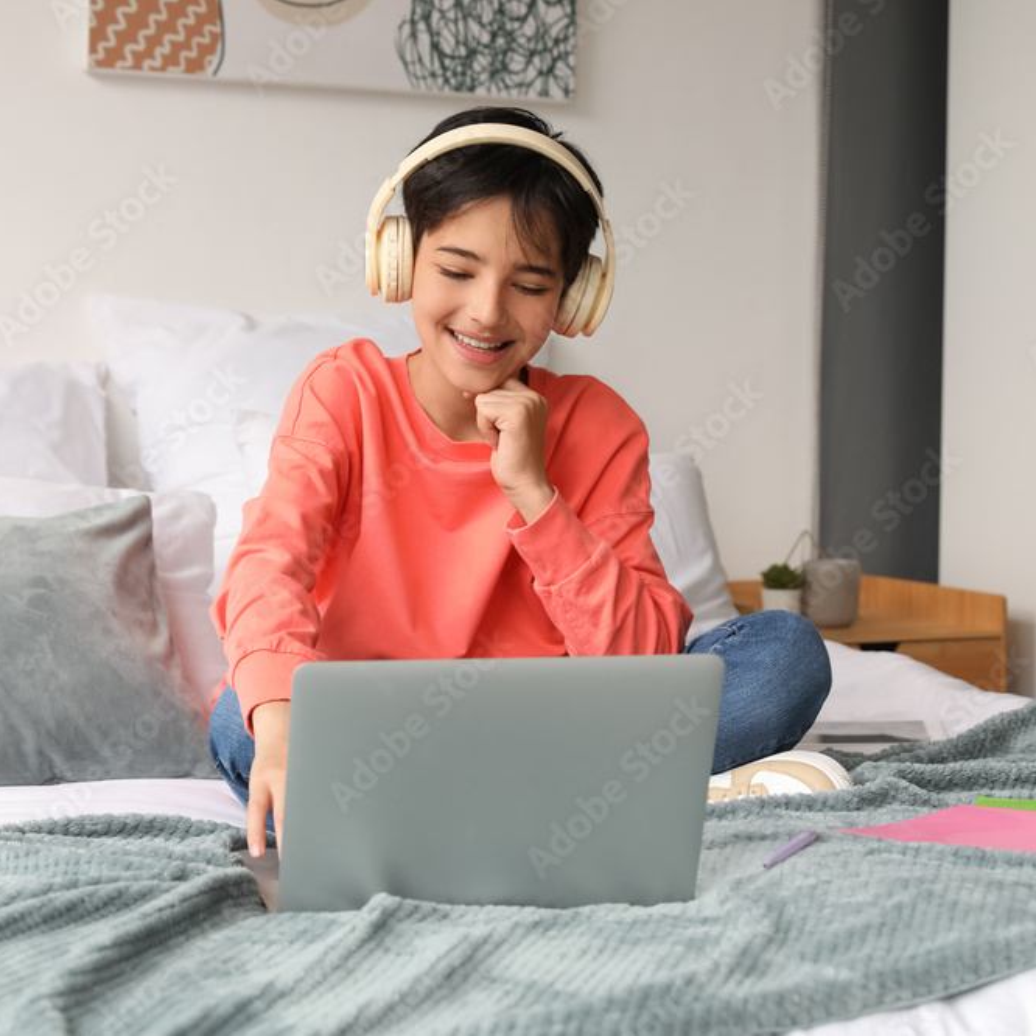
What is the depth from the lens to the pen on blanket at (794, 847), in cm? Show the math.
Opposite edges: (763, 865), (817, 832)
Physical size parallel to the image plane ≈ 4.7 cm
Apparent size = √((817 - 763)² + (865 - 832)²) = 63 px
Focal length ≈ 1330 px
Distance = focal length × physical size / apparent size = 1330 × 4.7 / 63 = 99.2 cm
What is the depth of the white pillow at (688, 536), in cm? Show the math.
Opposite edges: (660, 453), (708, 631)
Physical size parallel to the image plane ≈ 30.2 cm
Apparent size = √((708 - 660)² + (631 - 453)²) = 184 px
Distance = focal length × physical size / apparent size = 1330 × 30.2 / 184 = 218.3 cm
